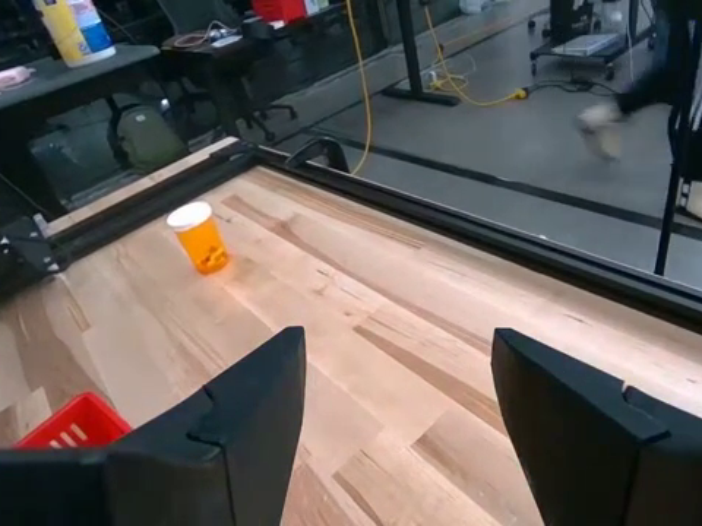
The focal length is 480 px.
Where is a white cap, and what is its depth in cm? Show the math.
Position in the image: (195, 212)
Edge pixels: (169, 225), (209, 207)
Apparent size = √((209 − 169)² + (225 − 207)²) = 44 px
Real size ≈ 4.4 cm
Distance = focal length × real size ÷ apparent size = 480 × 4.4 ÷ 44 = 48.0 cm
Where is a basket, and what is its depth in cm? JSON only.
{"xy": [87, 424], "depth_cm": 31.3}
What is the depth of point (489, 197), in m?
2.183
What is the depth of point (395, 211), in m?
0.520
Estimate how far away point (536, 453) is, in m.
0.085
